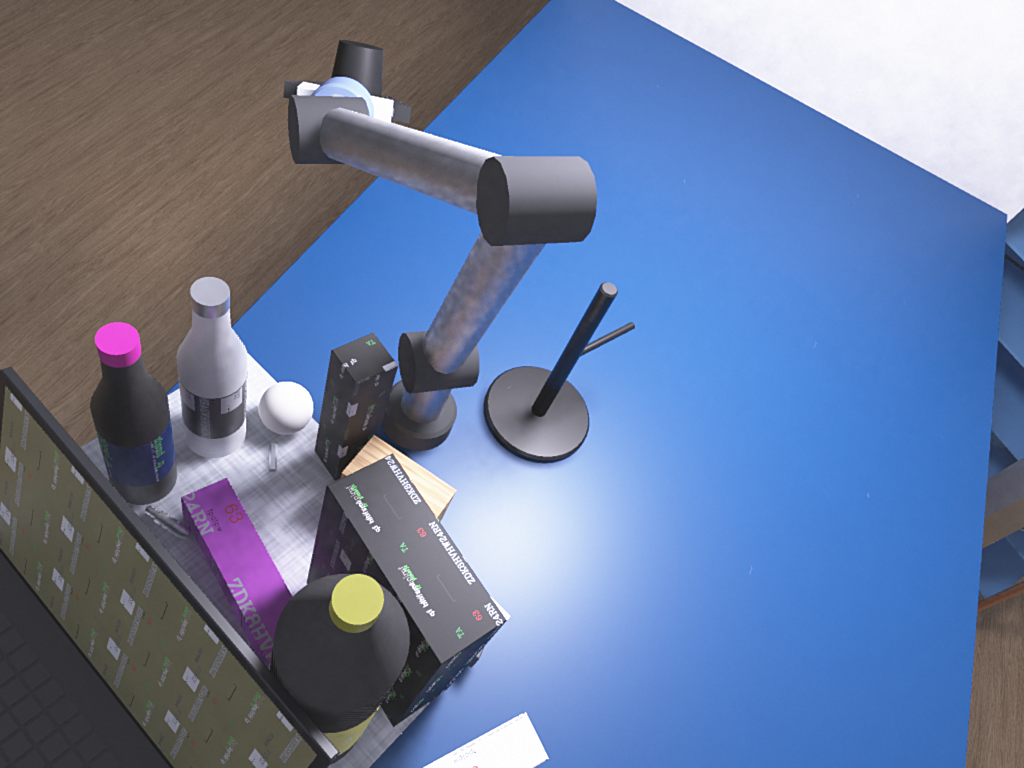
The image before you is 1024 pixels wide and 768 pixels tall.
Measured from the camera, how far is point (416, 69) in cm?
264.6

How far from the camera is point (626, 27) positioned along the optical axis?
1506 millimetres

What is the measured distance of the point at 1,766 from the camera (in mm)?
625

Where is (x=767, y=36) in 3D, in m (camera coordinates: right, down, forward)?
(0.466, -0.634, 1.477)

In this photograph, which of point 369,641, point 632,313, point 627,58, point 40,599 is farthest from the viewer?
point 627,58

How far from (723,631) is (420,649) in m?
0.423

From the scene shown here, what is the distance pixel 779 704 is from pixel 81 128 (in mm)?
2148

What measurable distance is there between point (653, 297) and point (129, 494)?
27.80 inches

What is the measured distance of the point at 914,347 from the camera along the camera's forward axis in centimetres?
122.9

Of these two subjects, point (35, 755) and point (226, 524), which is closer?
point (35, 755)

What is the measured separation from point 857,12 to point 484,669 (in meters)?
1.258

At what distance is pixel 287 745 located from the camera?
20.62 inches

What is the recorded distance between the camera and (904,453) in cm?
110.0

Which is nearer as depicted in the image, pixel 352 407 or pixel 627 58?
pixel 352 407

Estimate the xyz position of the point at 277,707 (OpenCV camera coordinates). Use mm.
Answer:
(-149, 206, 515)

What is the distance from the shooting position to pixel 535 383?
38.32 inches

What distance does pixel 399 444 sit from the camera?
0.886 meters
